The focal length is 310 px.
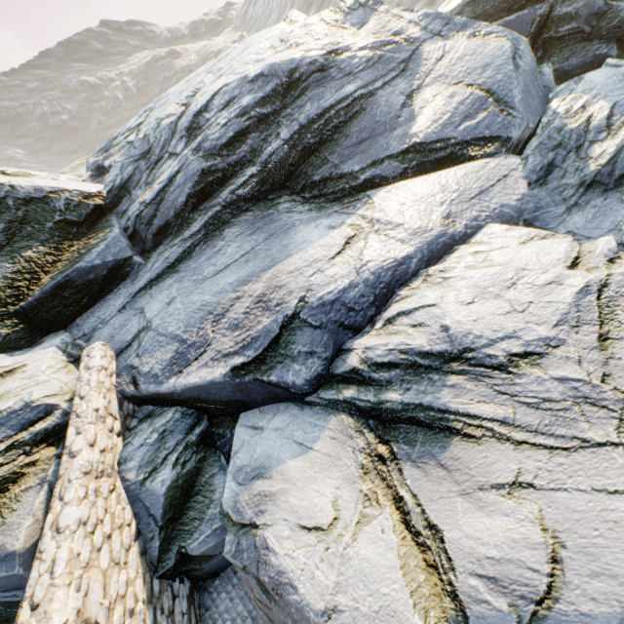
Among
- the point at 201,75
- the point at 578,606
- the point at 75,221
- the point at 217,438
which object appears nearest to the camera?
the point at 578,606

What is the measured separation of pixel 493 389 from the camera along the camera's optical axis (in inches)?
144

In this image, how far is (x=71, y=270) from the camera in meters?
8.48

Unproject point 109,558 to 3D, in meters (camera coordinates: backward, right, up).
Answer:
(-4.26, -2.76, -3.36)

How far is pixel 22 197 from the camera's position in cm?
905

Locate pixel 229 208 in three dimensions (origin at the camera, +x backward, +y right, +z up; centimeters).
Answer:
(-878, -232, 292)

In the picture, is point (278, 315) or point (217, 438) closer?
point (278, 315)

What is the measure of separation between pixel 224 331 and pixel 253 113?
7.03m

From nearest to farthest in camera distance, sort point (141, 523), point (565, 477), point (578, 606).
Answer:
point (578, 606), point (565, 477), point (141, 523)

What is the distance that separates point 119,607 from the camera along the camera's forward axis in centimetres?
399

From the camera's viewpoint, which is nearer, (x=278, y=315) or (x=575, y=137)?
(x=278, y=315)

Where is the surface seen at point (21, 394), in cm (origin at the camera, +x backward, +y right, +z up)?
(-572, -532, -151)

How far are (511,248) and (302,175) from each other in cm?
618

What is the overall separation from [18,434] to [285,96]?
10505 millimetres

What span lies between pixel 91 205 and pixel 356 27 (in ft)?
36.3

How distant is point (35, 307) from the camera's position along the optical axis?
332 inches

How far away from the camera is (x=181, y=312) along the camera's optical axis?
7.08 meters

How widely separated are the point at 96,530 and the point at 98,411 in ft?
6.88

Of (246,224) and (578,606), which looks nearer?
(578,606)

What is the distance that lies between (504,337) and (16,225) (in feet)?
40.0

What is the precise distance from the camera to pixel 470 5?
13508mm

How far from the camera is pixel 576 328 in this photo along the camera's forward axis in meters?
3.56

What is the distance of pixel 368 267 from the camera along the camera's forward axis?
5879 mm
